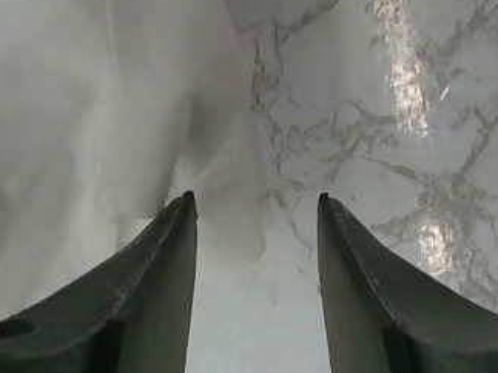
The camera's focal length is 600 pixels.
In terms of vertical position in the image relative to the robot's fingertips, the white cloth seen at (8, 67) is further up.
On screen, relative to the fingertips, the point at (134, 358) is lower.
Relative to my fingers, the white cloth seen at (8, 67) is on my left.
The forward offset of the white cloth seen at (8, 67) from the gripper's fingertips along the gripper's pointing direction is 40 mm.
